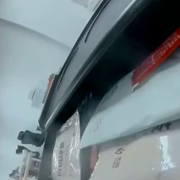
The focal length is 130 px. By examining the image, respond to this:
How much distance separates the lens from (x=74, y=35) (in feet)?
13.65

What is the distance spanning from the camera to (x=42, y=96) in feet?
11.87

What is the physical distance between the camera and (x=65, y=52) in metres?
4.66

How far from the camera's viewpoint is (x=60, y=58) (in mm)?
4758

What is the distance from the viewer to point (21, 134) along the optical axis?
628.0 centimetres

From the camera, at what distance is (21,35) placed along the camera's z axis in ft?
13.74

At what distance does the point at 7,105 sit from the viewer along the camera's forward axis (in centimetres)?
547.3

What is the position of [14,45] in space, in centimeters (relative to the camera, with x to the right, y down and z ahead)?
(-255.2, -166.6, 430.8)

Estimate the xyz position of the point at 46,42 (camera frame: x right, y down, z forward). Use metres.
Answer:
(-1.426, -1.655, 4.430)

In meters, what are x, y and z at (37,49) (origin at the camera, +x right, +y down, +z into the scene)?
(-1.784, -1.480, 4.501)

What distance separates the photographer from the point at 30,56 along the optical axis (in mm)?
4584

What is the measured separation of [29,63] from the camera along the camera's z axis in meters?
4.70
